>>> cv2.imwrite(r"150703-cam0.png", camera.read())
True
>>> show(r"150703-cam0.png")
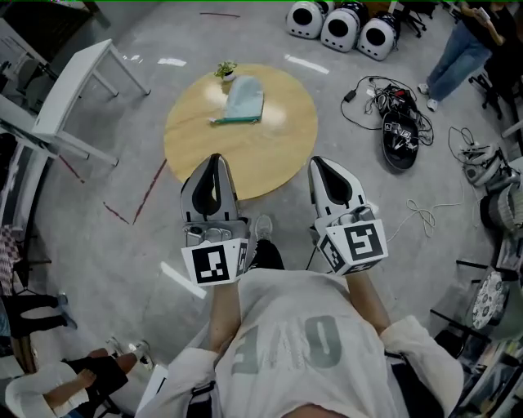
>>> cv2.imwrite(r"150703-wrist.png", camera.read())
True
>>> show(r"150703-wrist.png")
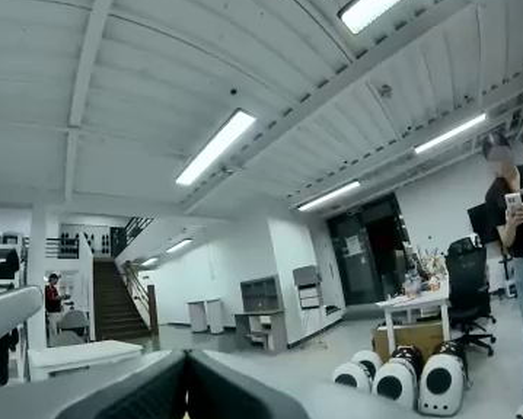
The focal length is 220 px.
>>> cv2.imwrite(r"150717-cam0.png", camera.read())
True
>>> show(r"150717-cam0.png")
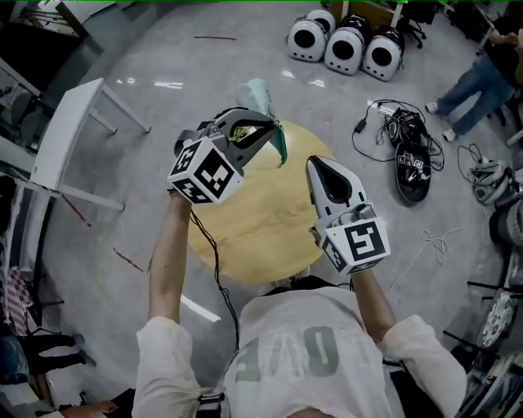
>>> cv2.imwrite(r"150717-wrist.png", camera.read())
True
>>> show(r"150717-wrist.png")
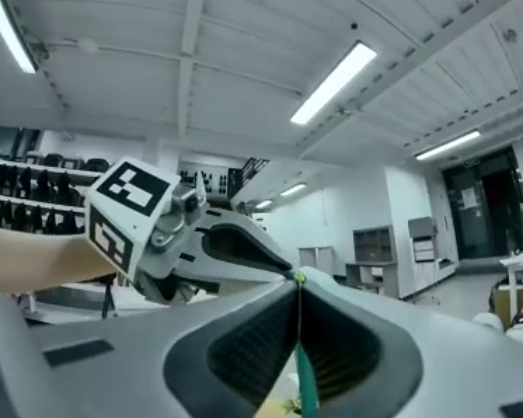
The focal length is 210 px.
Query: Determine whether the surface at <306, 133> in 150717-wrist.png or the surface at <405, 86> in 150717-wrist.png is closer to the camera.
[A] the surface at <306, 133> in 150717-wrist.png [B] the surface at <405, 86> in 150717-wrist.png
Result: B
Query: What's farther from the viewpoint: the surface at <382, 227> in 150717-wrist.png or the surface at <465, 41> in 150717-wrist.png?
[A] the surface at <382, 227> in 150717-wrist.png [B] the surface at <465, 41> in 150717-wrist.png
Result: A
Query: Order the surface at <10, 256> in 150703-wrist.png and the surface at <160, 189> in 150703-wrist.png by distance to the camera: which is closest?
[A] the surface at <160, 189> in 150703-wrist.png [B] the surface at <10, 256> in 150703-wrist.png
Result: B
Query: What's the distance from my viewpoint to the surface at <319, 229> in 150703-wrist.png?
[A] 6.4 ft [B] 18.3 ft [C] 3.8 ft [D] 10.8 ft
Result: B
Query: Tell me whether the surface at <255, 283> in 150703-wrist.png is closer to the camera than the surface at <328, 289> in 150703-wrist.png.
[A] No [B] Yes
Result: B
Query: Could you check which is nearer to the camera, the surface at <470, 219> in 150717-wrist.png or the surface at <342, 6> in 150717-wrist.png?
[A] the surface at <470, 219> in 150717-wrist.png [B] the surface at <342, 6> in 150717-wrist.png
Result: B
